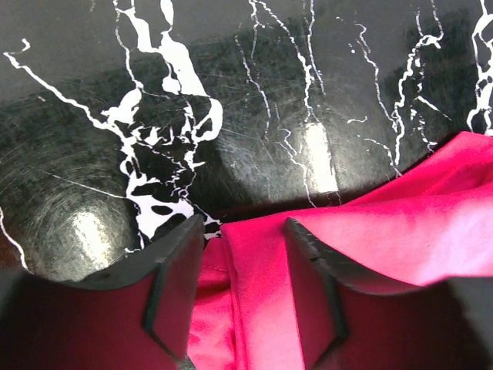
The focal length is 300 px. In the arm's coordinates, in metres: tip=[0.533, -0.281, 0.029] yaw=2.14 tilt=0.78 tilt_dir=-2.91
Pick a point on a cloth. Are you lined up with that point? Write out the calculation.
Cloth: pixel (420, 230)
Spot straight below the gripper: (243, 226)
Offset right in the picture ≈ 0.092 m
Offset up in the picture ≈ -0.003 m
Picture right, in the arm's axes = (cos(yaw), sin(yaw)) = (cos(2.14), sin(2.14)) = (-0.539, 0.842)
Picture up, in the arm's axes = (-sin(yaw), cos(yaw)) = (-0.842, -0.539)
Move = offset right × picture right + offset up × picture up = 0.092 × (-0.539, 0.842) + (-0.003) × (-0.842, -0.539) = (-0.047, 0.079) m
New position = tip + move = (0.533, -0.281) + (-0.047, 0.079) = (0.486, -0.202) m
Length of the move = √((-0.047)² + 0.079²) = 0.092 m
Lined up (within 0.02 m)? 0.092 ≥ 0.02, so no
